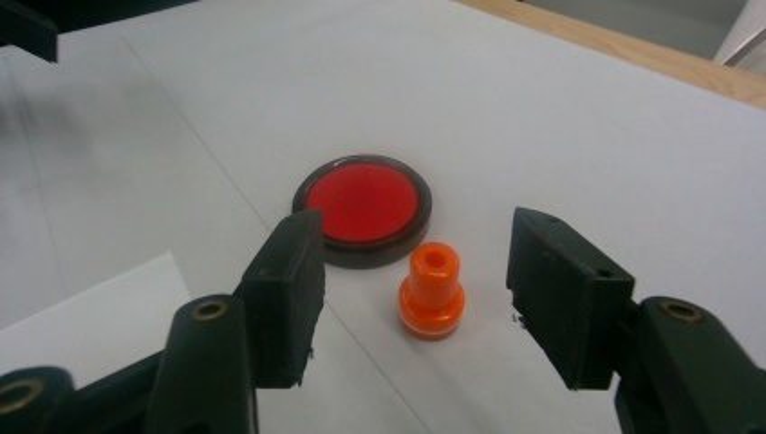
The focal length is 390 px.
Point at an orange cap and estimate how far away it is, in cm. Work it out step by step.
Position in the image: (432, 295)
Edges: (431, 243), (431, 339)
Size in pixels = 339 - 243 = 96 px
Real size: about 3.8 cm
Distance = focal length * real size / size in pixels = 390 * 3.8 / 96 = 15.4 cm
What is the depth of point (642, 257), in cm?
17.8
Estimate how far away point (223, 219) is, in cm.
20.7
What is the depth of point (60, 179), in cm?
23.4
